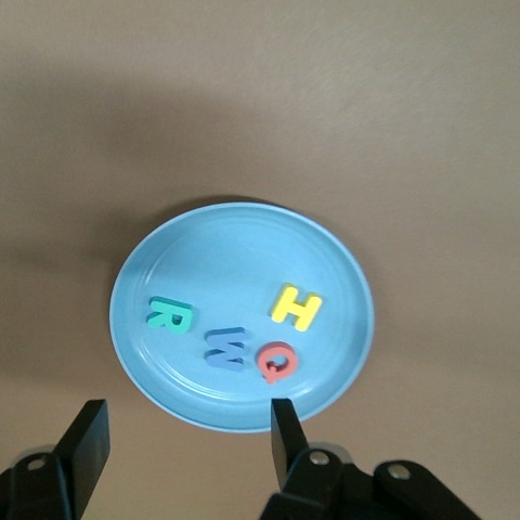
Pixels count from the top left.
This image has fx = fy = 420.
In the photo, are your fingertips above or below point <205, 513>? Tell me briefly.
The fingertips appear above point <205, 513> in the photo.
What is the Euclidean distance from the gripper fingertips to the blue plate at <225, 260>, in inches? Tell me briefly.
About 7 in straight-line.
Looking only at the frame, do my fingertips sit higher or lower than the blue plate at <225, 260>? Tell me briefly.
In the frame, the fingertips appear lower than the blue plate at <225, 260>.
